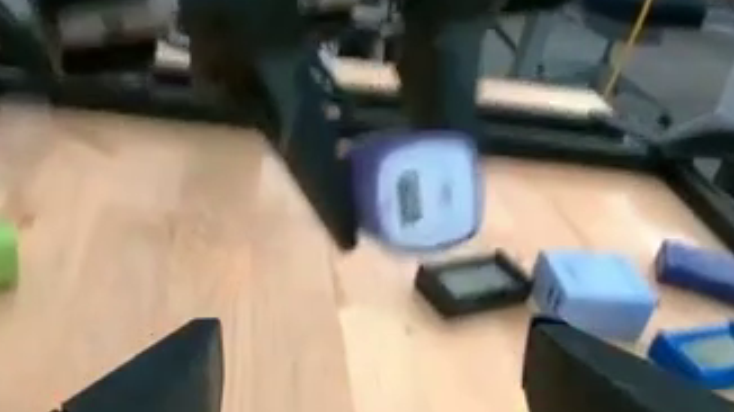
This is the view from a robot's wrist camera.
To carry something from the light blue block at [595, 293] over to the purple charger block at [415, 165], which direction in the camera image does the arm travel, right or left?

left

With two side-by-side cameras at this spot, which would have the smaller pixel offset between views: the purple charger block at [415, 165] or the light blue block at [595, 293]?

the light blue block

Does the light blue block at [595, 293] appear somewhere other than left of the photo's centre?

yes

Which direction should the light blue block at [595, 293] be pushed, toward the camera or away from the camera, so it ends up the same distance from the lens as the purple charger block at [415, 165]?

toward the camera

